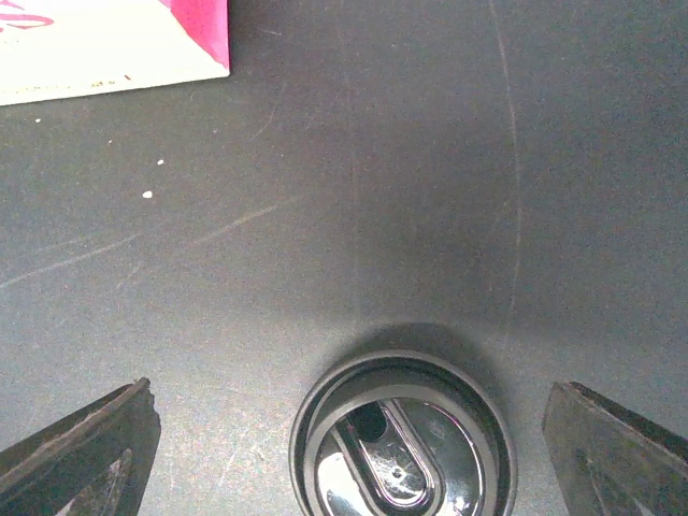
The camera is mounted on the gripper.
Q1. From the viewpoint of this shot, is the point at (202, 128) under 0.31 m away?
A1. yep

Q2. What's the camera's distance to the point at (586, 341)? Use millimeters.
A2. 171 mm

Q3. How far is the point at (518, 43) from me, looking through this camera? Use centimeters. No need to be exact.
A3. 18 cm

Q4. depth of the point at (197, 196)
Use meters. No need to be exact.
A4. 0.21 m

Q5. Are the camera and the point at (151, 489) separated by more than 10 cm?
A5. yep

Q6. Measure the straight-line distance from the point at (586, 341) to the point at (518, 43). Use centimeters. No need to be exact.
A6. 13 cm

